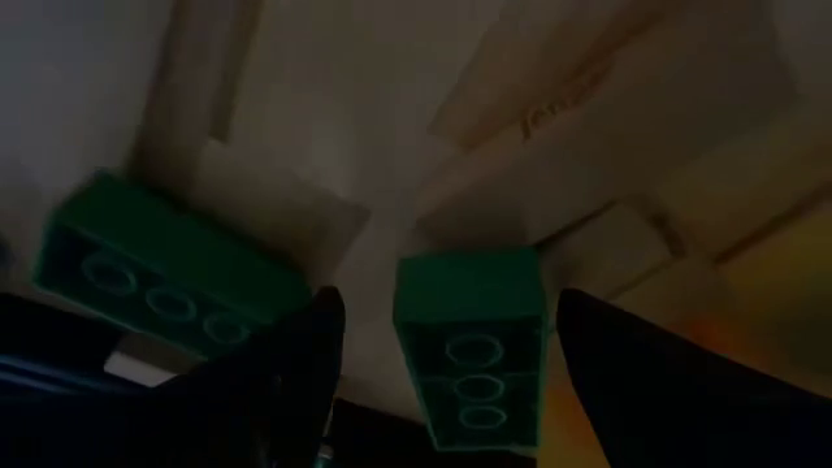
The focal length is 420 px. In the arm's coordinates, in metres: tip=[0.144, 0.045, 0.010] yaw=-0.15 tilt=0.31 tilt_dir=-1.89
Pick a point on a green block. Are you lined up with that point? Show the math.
Green block: pixel (472, 313)
Where the gripper would land: (457, 310)
Gap right in the picture ≈ 0.002 m
Gap up in the picture ≈ 0.013 m
Picture right, in the arm's axes = (cos(yaw), sin(yaw)) = (cos(-0.15), sin(-0.15)) = (0.989, -0.149)
Picture up, in the arm's axes = (-sin(yaw), cos(yaw)) = (0.149, 0.989)
Move = gap right × picture right + gap up × picture up = 0.002 × (0.989, -0.149) + 0.013 × (0.149, 0.989) = (0.004, 0.013) m
Target = tip + move = (0.144, 0.045) + (0.004, 0.013) = (0.148, 0.058) m
Length of the move = √(0.004² + 0.013²) = 0.014 m
Lined up (within 0.02 m)? 0.014 < 0.02, so yes
